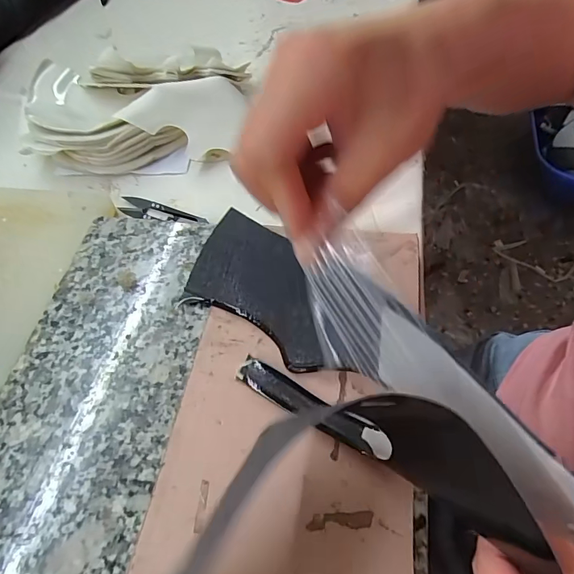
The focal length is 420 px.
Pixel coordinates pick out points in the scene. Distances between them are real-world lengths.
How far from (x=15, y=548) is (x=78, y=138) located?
1.134 ft

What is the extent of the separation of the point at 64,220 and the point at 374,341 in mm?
309

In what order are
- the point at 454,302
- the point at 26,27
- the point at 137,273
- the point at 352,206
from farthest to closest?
the point at 454,302 > the point at 26,27 > the point at 137,273 > the point at 352,206

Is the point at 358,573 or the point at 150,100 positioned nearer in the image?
the point at 358,573

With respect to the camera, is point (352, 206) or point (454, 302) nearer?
point (352, 206)

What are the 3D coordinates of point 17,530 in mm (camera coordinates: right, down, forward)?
(-151, 136, 236)

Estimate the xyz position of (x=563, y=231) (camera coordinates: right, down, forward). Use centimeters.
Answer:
(83.2, -16.7, 126.5)

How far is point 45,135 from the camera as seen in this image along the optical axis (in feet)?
1.357

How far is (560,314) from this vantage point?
1085 millimetres

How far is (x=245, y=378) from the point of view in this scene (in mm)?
272

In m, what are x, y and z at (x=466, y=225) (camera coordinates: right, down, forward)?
(0.551, -0.187, 1.288)

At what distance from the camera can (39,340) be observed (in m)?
0.305

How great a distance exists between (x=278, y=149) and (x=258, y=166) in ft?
0.034

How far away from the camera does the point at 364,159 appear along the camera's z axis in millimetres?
179

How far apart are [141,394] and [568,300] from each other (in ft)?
3.899

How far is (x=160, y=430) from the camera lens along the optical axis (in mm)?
261

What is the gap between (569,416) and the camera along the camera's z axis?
270mm

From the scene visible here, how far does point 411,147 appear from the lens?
18.3 cm

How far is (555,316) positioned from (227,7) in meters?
1.031

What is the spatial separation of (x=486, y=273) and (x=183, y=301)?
109.2cm

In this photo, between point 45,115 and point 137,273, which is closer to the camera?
point 137,273

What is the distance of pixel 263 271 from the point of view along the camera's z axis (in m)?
0.293

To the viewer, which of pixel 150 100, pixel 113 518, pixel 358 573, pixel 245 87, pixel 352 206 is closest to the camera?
pixel 352 206
